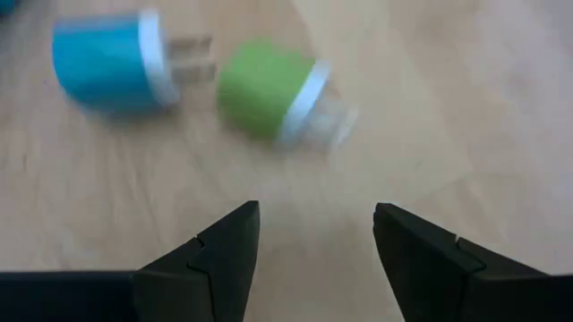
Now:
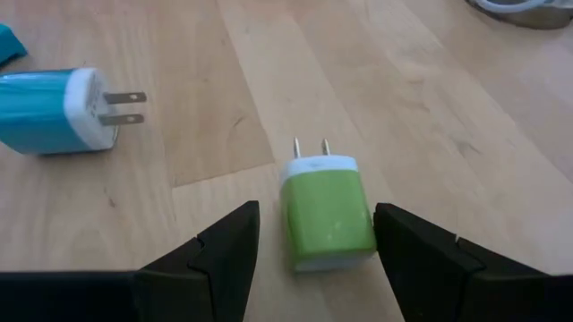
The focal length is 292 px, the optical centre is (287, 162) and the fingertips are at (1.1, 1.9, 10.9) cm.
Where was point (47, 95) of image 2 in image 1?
[120, 52]
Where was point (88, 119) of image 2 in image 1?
[163, 75]
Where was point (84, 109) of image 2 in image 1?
[162, 65]
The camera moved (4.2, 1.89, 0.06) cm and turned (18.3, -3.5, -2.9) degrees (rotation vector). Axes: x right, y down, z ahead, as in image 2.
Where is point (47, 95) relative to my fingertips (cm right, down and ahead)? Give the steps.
In image 1: (120, 52)
Lens distortion: small
Corrected for the turn = (120, 52) rotated by (-18.3, 3.5, 2.9) degrees = (156, 145)
Disparity in x = 156 − 47 = 109 px
Pixels from centre = 156 − 287 = -131 px
Depth = (focal length × move right − pixels from centre × move ahead) ÷ disparity = (292 × 4.2 − (-131) × 0.06) ÷ 109 = (1226.4 − (-7.86)) ÷ 109 = 1234.26 ÷ 109 = 11.3 cm
Right of the camera ≈ -9.4 cm
Down from the camera ≈ -2.7 cm
Offset = (right, down, depth) − fingertips = (-9.4, -2.7, 11.3) − (1.1, 1.9, 10.9) = (-10.5, -4.6, 0.4) cm
Between the fingers? no
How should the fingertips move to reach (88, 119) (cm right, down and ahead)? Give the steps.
In image 1: (163, 75)
Lens distortion: small
Corrected for the turn = (163, 75) rotated by (-18.3, 3.5, 2.9) degrees = (190, 166)
Disparity in x = 190 − 88 = 102 px
Pixels from centre = 190 − 287 = -97 px
Depth = (focal length × move right − pixels from centre × move ahead) ÷ disparity = (292 × 4.2 − (-97) × 0.06) ÷ 102 = (1226.4 − (-5.82)) ÷ 102 = 1232.22 ÷ 102 = 12.1 cm
Right of the camera = (x − centre x) × depth ÷ focal length = (88 − 287) × 12.1 ÷ 292 = -8.2 cm
Down from the camera = (y − centre y) × depth ÷ focal length = (119 − 162) × 12.1 ÷ 292 = -1.8 cm
Offset = (right, down, depth) − fingertips = (-8.2, -1.8, 12.1) − (1.1, 1.9, 10.9) = (-9.3, -3.7, 1.2) cm
Between the fingers? no
